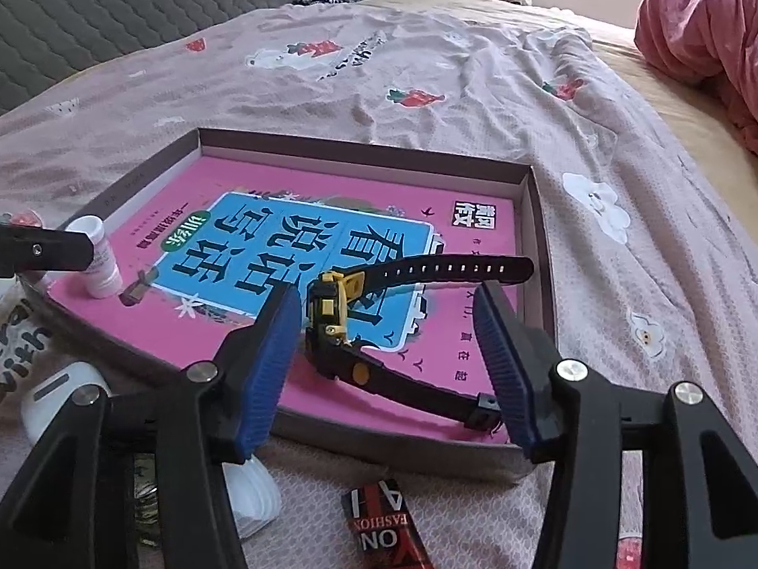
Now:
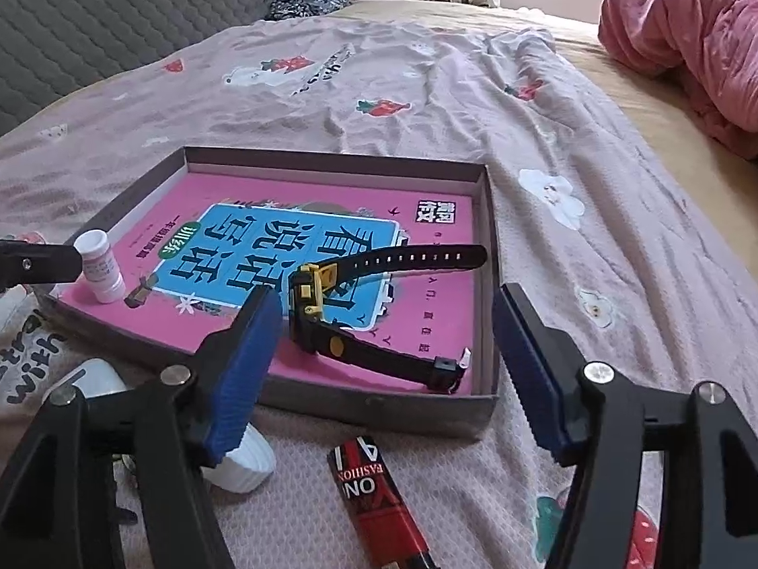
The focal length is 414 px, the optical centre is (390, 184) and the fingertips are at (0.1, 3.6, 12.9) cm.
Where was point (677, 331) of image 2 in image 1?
[728, 363]
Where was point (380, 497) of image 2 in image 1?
[402, 553]
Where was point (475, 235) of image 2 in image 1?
[518, 245]
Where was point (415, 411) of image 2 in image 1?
[448, 454]
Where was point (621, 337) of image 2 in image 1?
[671, 368]
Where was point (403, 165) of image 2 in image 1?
[437, 161]
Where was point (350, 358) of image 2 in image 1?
[375, 388]
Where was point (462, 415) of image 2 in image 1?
[502, 461]
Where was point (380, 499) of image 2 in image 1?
[402, 555]
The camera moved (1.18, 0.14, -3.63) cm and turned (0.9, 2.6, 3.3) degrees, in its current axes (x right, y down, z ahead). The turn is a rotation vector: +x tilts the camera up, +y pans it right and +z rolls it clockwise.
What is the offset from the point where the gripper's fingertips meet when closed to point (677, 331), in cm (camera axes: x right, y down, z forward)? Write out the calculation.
In image 1: (728, 363)
Lens distortion: too large to triangulate
Depth by eye: about 21.4 cm
Right of the camera: about 19.2 cm
Down from the camera: about 9.8 cm
Offset = (right, down, depth) - fingertips = (19.2, 9.8, 21.4) - (0.1, 3.6, 12.9) = (19.1, 6.2, 8.5) cm
Between the fingers? no
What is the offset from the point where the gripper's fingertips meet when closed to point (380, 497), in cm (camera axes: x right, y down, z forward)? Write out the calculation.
In image 1: (402, 553)
Lens distortion: too large to triangulate
Depth by eye: about 14.1 cm
Right of the camera: about -0.4 cm
Down from the camera: about 13.6 cm
Offset = (right, down, depth) - fingertips = (-0.4, 13.6, 14.1) - (0.1, 3.6, 12.9) = (-0.5, 10.0, 1.2) cm
Between the fingers? no
